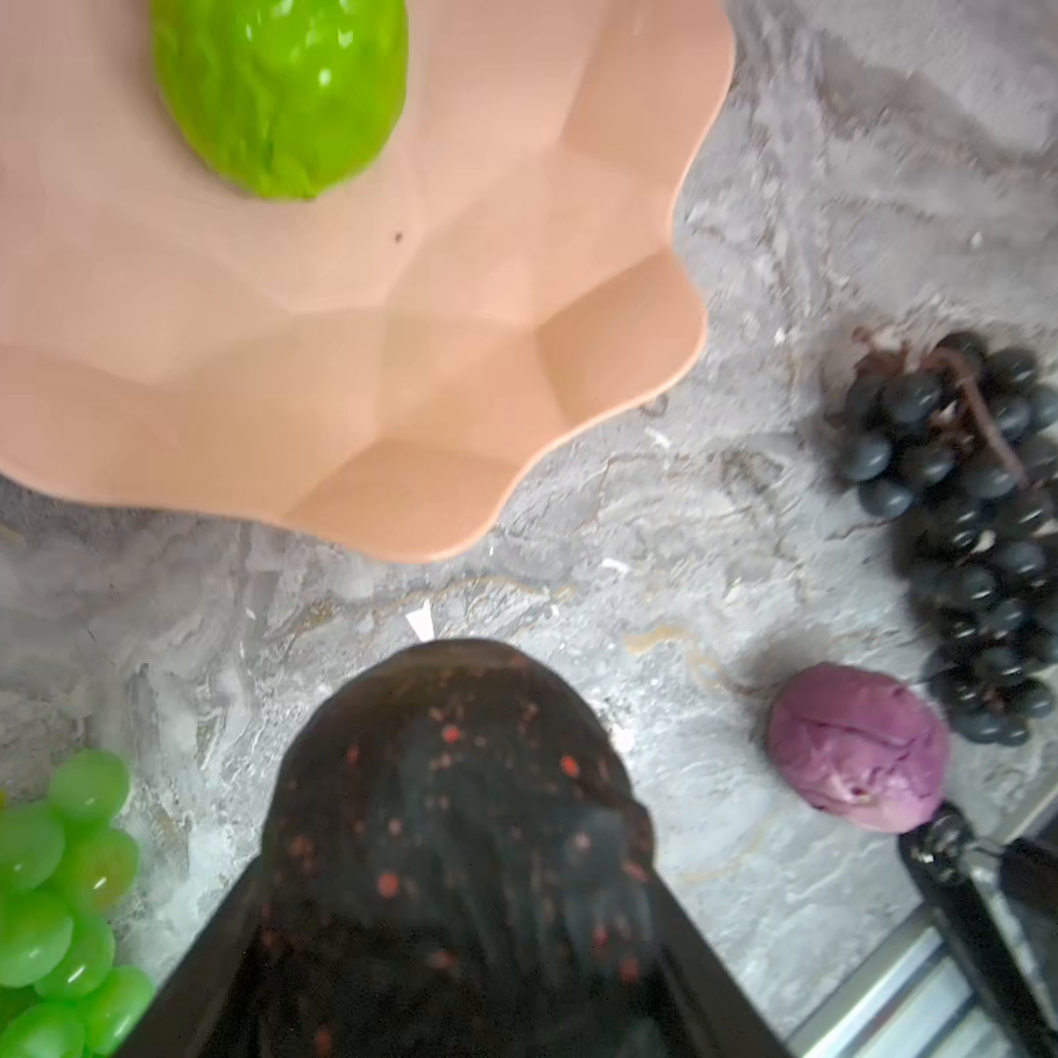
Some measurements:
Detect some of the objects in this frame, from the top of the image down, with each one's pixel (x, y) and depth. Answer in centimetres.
1. green fruit: [281, 99], 16.1 cm
2. purple ball: [857, 745], 21.8 cm
3. green fruit: [93, 786], 15.4 cm
4. green fruit: [97, 867], 14.9 cm
5. green fruit: [90, 956], 15.1 cm
6. green fruit: [112, 1012], 15.2 cm

